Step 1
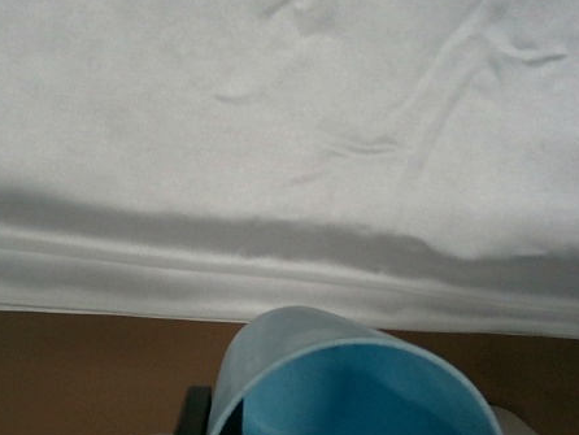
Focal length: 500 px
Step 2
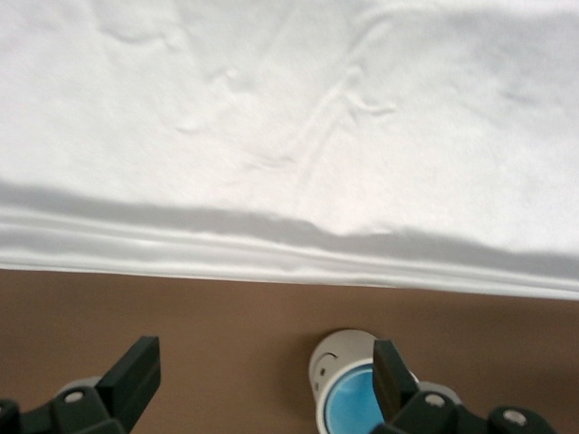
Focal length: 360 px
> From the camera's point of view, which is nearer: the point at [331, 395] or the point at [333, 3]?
the point at [331, 395]
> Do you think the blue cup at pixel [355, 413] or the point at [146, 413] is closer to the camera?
the blue cup at pixel [355, 413]
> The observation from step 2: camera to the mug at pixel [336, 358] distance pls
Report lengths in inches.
13.0 inches
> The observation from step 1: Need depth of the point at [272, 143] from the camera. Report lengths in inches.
12.9 inches
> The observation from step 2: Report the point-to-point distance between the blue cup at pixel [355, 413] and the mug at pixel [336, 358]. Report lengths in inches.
1.9 inches
